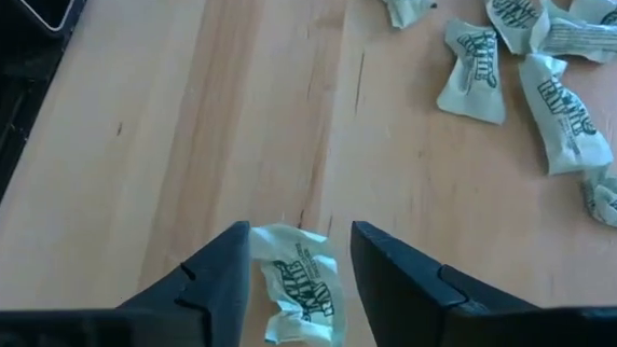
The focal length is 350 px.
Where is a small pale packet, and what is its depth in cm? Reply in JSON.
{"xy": [577, 149], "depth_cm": 15.2}
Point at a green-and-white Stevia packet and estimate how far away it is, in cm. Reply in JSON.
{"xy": [602, 186], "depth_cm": 14.7}
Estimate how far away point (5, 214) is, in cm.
15.4
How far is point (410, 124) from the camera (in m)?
0.165
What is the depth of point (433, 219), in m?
0.151
